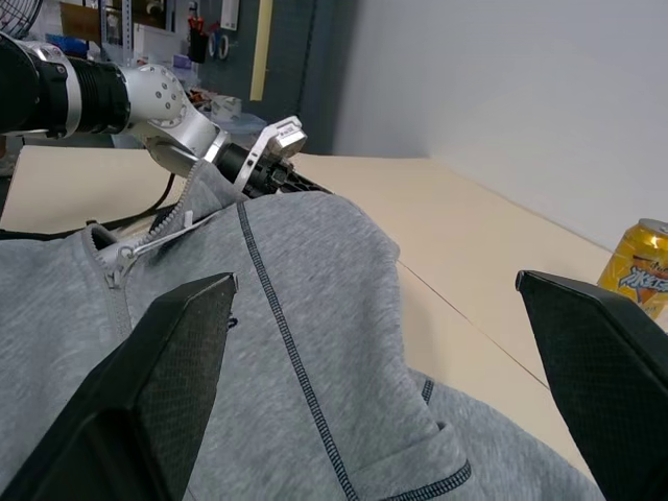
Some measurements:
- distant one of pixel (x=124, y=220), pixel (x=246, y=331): pixel (x=124, y=220)
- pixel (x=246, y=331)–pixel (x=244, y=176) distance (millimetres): 156
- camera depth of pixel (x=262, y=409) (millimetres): 226
